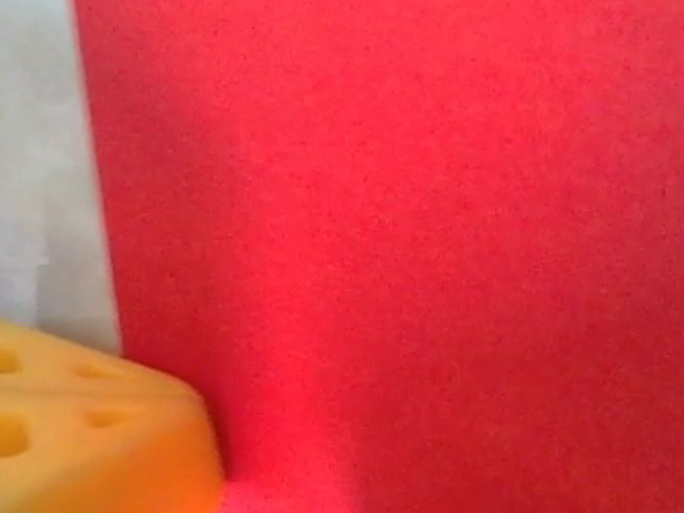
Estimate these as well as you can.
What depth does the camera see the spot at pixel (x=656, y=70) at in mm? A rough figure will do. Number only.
65
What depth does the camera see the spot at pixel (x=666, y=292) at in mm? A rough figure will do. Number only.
68
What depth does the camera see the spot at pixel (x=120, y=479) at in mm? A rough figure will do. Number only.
81
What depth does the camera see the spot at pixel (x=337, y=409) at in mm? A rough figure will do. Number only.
89
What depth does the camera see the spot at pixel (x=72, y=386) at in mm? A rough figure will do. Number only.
91
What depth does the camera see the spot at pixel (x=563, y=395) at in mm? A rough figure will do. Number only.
75
